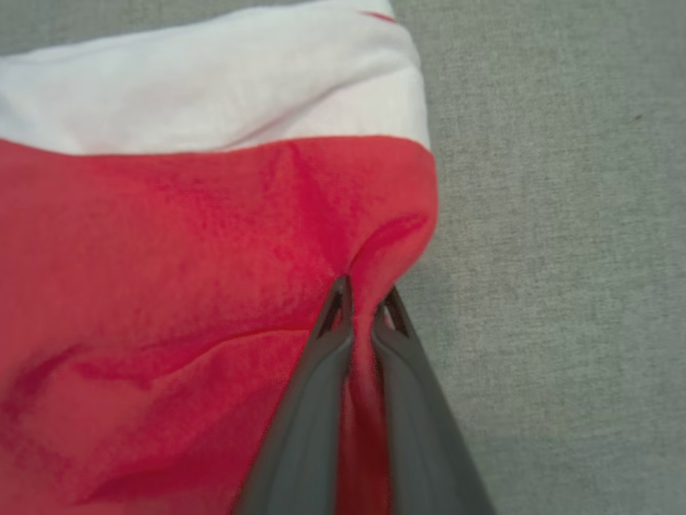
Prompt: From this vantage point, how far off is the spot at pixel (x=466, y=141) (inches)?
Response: 4.7 inches.

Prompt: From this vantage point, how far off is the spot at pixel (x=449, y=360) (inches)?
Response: 4.5 inches.

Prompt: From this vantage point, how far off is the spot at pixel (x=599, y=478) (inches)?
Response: 4.5 inches.

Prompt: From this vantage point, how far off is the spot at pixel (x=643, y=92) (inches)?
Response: 4.8 inches.

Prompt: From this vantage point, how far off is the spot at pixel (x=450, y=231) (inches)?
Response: 4.6 inches.

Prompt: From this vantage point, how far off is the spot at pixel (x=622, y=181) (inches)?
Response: 4.7 inches.

